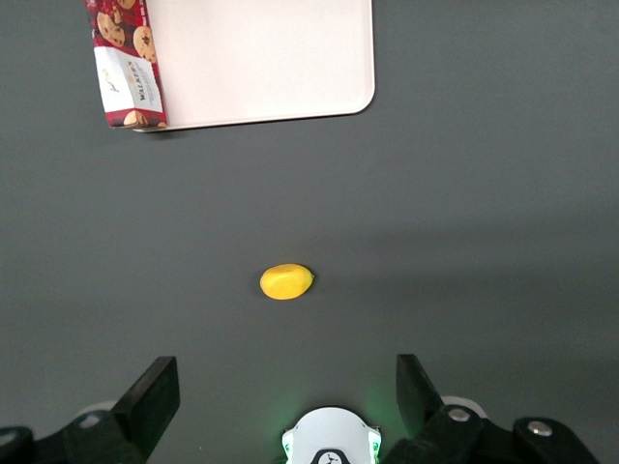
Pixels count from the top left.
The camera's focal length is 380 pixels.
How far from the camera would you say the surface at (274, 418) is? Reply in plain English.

Close to 28.2 inches.

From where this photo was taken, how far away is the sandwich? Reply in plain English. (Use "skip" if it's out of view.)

skip

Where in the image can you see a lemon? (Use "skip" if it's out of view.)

(286, 281)

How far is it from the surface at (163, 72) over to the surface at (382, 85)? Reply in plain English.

~12.4 inches

